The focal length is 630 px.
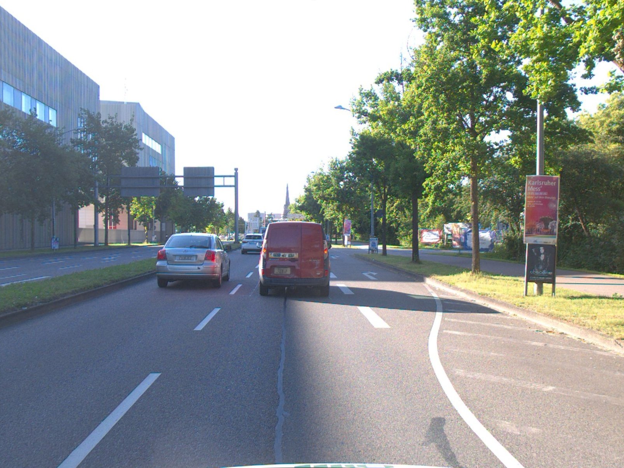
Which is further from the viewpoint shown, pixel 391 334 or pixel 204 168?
pixel 204 168

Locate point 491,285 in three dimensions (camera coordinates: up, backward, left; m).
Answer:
(-1.34, -17.17, -4.88)

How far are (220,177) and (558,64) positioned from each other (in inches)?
2347

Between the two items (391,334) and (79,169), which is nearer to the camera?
(391,334)

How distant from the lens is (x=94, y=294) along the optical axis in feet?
47.1

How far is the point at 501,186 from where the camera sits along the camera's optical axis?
3890cm

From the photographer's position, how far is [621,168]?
28.6 meters

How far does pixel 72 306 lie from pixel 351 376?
784 centimetres

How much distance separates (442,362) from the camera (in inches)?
297

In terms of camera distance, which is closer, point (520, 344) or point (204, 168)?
point (520, 344)

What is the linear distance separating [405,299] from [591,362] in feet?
23.8

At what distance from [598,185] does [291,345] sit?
23.8 m

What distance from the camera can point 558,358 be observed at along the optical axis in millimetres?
7873

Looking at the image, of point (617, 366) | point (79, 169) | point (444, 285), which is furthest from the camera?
point (79, 169)

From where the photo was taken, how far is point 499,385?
635cm

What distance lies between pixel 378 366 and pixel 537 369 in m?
1.79

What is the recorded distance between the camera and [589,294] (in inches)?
578

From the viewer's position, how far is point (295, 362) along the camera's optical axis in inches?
296

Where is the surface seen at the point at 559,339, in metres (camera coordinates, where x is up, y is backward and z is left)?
(-1.49, -9.35, -3.67)

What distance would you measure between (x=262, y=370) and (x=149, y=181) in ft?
204

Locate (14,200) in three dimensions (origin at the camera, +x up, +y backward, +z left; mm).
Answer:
(2322, -45637, 21589)

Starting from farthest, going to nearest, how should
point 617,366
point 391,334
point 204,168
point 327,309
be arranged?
point 204,168 > point 327,309 > point 391,334 > point 617,366

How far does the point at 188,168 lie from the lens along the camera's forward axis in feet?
219
